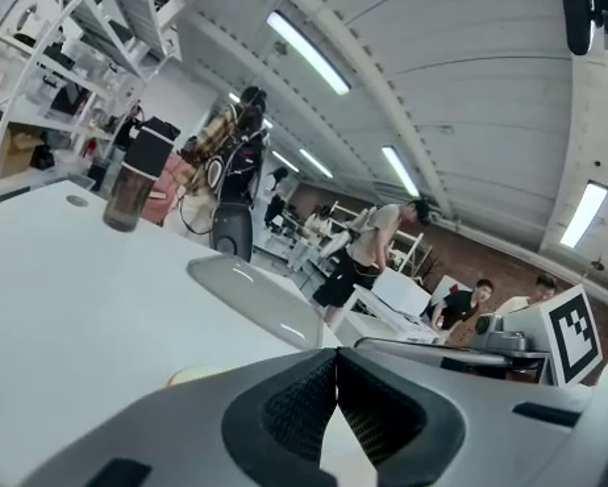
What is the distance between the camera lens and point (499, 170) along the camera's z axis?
177.1cm

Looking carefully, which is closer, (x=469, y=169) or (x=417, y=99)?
(x=417, y=99)

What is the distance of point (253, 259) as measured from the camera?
3317 millimetres

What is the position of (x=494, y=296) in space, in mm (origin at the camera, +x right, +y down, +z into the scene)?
(3227, 931, 2433)

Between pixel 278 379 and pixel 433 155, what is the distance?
3.482m

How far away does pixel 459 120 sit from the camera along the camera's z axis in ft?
5.423

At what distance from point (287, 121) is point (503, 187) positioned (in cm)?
493.5

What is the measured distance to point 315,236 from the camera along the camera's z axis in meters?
3.509

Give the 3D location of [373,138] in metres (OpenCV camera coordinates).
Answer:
(1.221, -1.951, 3.283)

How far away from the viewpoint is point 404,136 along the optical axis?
2.327 meters

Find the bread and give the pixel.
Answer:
(188, 375)

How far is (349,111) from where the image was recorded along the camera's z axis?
115.59 inches

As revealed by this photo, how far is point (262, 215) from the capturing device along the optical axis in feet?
12.170

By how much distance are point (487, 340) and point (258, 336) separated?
371mm

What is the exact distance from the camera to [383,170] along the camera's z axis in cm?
411.9

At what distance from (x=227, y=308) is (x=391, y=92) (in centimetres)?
277.9

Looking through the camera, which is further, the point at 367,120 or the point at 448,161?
the point at 367,120

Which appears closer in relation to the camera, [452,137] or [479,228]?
[452,137]
